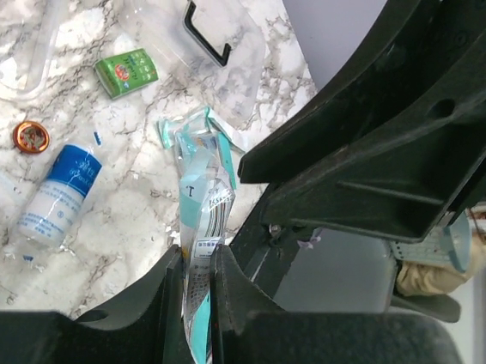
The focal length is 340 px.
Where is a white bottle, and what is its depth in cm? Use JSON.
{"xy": [48, 216], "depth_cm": 24.3}
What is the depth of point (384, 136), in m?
0.134
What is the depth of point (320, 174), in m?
0.140
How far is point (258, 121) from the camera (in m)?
0.520
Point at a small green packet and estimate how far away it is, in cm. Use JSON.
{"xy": [124, 73], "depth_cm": 31.5}
